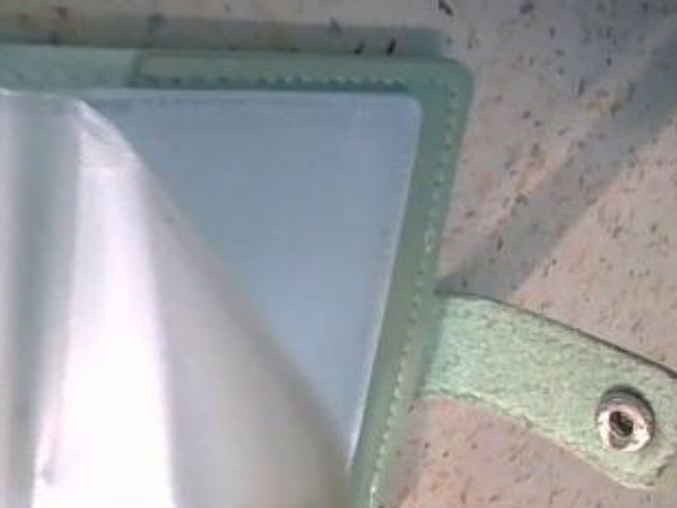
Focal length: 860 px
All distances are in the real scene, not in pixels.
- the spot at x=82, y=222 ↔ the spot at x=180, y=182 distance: 1.3 cm
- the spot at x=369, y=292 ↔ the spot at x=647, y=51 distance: 8.8 cm
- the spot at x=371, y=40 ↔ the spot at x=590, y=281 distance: 9.7 cm
